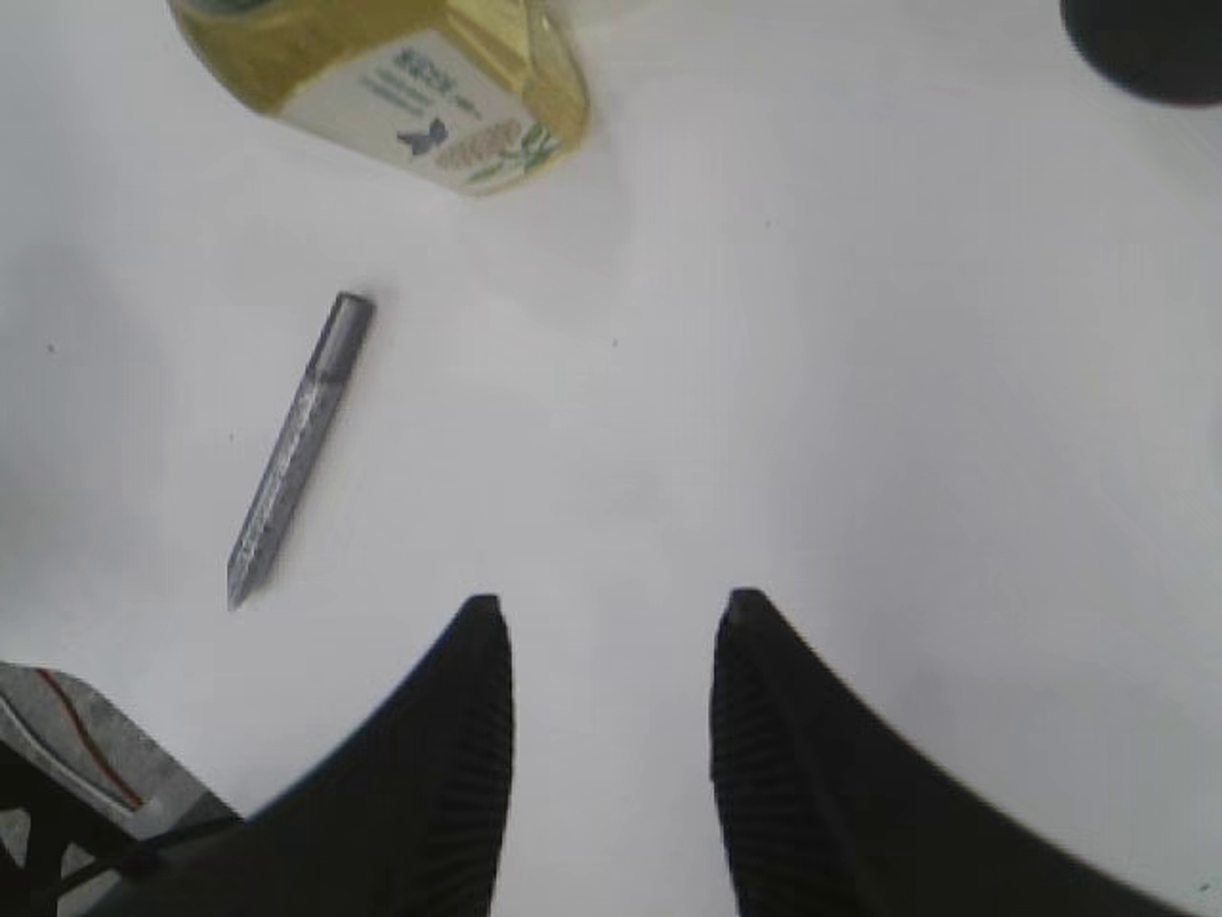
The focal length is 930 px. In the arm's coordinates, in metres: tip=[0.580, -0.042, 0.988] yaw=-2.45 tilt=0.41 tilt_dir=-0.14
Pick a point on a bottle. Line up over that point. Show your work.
Bottle: pixel (411, 79)
Spot straight below the gripper: (763, 426)
Offset right in the image ≈ -0.075 m
Offset up in the image ≈ 0.093 m
Image right, in the arm's axes = (cos(yaw), sin(yaw)) = (cos(-2.45), sin(-2.45)) = (-0.770, -0.638)
Image up, in the arm's axes = (-sin(yaw), cos(yaw)) = (0.638, -0.770)
Move = offset right · image right + offset up · image up = -0.075 · (-0.770, -0.638) + 0.093 · (0.638, -0.770) = (0.117, -0.024) m
Target = tip + move = (0.580, -0.042) + (0.117, -0.024) = (0.697, -0.066) m
Length of the move = √(0.117² + (-0.024)²) = 0.119 m
Lined up to begin with (within 0.02 m)? 0.119 ≥ 0.02, so no
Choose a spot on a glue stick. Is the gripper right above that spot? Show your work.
Glue stick: pixel (296, 449)
Spot straight below the gripper: (763, 426)
Offset right in the image ≈ -0.169 m
Offset up in the image ≈ -0.013 m
Image right, in the arm's axes = (cos(yaw), sin(yaw)) = (cos(-2.45), sin(-2.45)) = (-0.770, -0.638)
Image up, in the arm's axes = (-sin(yaw), cos(yaw)) = (0.638, -0.770)
Move = offset right · image right + offset up · image up = -0.169 · (-0.770, -0.638) + (-0.013) · (0.638, -0.770) = (0.122, 0.118) m
Target = tip + move = (0.580, -0.042) + (0.122, 0.118) = (0.702, 0.076) m
Length of the move = √(0.122² + 0.118²) = 0.170 m
Lined up (within 0.02 m)? 0.170 ≥ 0.02, so no
